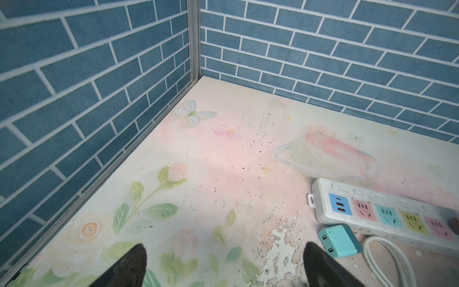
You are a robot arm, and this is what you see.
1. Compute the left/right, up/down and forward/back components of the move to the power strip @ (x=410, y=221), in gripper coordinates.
right 32.9 centimeters, then down 13.9 centimeters, then forward 13.9 centimeters
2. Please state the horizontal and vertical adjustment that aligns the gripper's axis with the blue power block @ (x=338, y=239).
right 18.3 centimeters, then down 14.1 centimeters
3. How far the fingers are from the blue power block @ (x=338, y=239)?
approx. 25.5 centimeters
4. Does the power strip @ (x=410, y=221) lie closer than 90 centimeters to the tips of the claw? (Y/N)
Y
